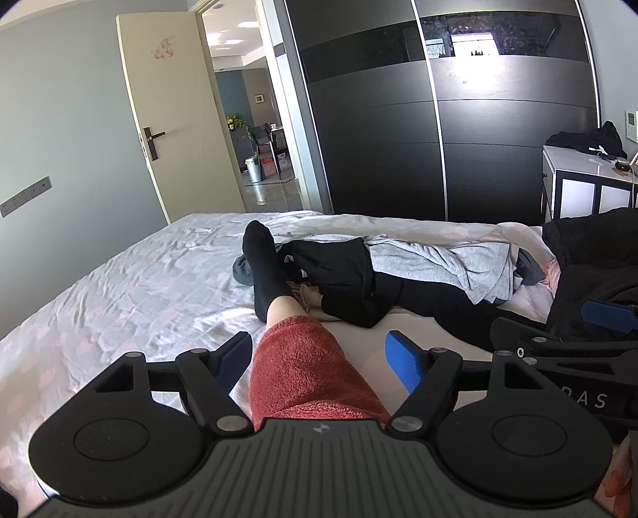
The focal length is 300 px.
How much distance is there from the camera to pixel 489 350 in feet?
1.174

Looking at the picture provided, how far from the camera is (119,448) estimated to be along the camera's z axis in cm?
4.3

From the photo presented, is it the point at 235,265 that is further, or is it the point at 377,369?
the point at 235,265

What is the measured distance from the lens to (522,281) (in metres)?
0.444

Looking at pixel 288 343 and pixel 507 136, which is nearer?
pixel 288 343

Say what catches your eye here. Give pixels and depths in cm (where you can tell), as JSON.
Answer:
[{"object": "open door", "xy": [168, 132], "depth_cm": 181.5}, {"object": "black garment", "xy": [339, 275], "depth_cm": 54.1}, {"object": "dark sliding wardrobe", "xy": [439, 120], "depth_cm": 133.9}, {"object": "white cabinet", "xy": [586, 187]}, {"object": "grey garment", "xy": [439, 267], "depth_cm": 46.7}, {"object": "bed", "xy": [120, 287], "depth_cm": 81.5}]

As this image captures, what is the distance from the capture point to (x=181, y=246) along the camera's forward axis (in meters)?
1.004

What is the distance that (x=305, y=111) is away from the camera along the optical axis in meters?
1.765

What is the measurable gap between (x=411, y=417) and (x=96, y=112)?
7.645 ft

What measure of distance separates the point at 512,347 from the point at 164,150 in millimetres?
2273

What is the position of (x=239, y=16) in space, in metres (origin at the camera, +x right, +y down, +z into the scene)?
(-1.020, -3.094, 2.611)

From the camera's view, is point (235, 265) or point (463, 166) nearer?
point (235, 265)

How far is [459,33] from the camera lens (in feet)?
3.294

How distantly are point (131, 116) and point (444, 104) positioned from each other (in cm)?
203.2

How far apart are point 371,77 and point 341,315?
1.503m

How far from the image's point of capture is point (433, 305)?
1.459 feet

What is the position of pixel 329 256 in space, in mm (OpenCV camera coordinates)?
(17, -16, 578)

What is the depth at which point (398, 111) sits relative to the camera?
145.4cm
